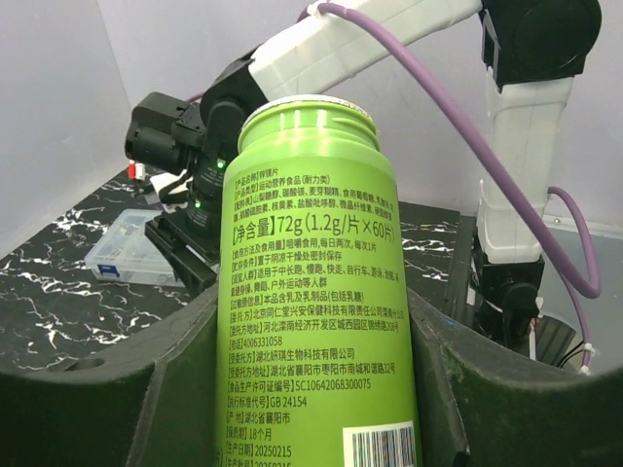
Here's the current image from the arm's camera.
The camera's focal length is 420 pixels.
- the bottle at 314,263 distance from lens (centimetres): 9.0
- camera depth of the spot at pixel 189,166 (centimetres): 42.3
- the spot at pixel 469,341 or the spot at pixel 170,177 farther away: spot at pixel 170,177
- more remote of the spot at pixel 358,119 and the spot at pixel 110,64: spot at pixel 110,64
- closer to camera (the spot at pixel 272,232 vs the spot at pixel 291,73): spot at pixel 272,232
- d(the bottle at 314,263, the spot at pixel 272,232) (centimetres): 1.2
